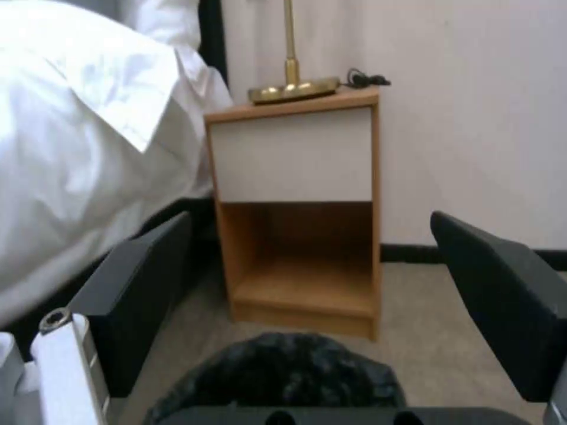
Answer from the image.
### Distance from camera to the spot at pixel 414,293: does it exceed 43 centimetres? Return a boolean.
true

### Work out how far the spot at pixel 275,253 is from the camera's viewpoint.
96.1 centimetres

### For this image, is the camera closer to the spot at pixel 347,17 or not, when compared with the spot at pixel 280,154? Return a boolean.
false

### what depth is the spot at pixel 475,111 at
79.1 centimetres

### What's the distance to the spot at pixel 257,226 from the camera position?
93.6 centimetres

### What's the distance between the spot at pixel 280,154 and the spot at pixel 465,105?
54.3 centimetres

